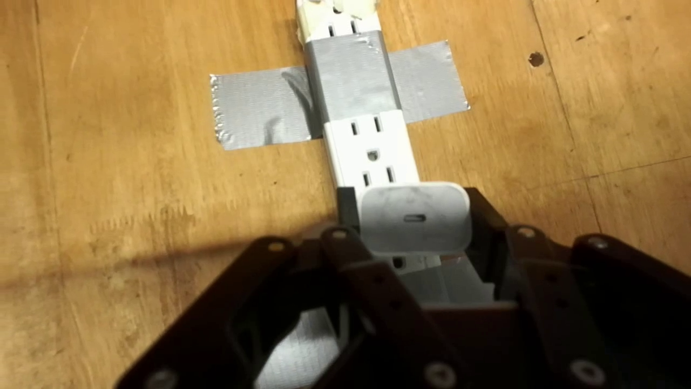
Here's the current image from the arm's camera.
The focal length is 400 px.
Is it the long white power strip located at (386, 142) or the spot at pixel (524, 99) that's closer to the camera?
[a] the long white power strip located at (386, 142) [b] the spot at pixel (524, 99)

a

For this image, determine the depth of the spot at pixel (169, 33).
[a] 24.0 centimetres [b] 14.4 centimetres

a

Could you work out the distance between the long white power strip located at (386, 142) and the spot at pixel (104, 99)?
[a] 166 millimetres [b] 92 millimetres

a

